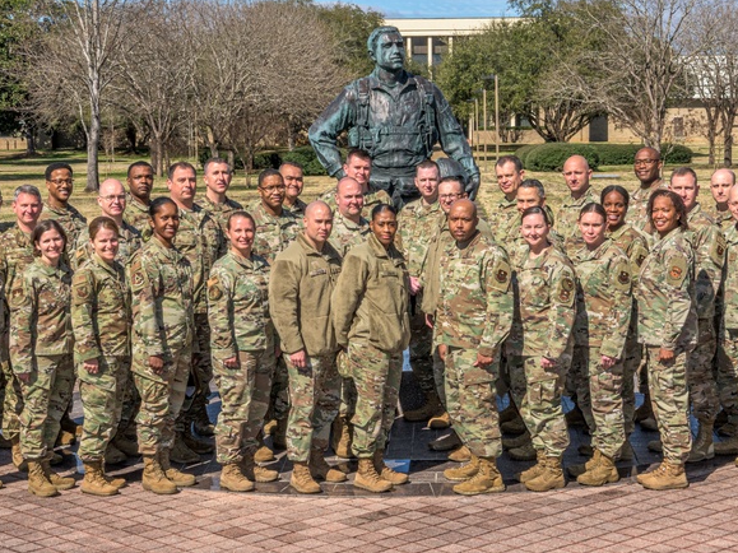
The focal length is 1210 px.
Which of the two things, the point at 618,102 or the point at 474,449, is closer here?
the point at 474,449

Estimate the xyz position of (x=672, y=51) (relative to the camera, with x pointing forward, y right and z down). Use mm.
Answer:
(45315, 11453, -8492)

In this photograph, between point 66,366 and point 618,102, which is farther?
point 618,102

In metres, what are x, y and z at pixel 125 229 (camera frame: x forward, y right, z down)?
(8.58, -1.73, -0.33)

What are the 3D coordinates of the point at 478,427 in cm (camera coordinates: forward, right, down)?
(736, 66, 91)

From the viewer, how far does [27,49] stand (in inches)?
2161

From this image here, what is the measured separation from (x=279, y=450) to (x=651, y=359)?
2.65 m

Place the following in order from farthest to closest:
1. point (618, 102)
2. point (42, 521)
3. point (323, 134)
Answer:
point (618, 102)
point (323, 134)
point (42, 521)

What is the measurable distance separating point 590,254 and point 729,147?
161 feet

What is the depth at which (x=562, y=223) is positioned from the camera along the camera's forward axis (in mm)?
9403

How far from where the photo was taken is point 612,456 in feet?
25.1

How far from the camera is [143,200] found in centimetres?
904

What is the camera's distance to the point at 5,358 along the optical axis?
25.5 ft

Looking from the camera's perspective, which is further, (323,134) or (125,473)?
(323,134)

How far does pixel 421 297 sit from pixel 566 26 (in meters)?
59.4

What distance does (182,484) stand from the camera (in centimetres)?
768

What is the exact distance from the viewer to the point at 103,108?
167ft

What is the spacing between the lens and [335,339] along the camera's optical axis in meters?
7.33

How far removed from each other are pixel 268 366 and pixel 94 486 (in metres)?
1.30

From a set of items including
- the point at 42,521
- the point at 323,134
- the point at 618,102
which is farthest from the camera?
the point at 618,102

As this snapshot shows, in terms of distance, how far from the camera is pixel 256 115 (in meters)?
48.1

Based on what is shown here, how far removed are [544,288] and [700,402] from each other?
4.82ft

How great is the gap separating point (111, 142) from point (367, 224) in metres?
60.6
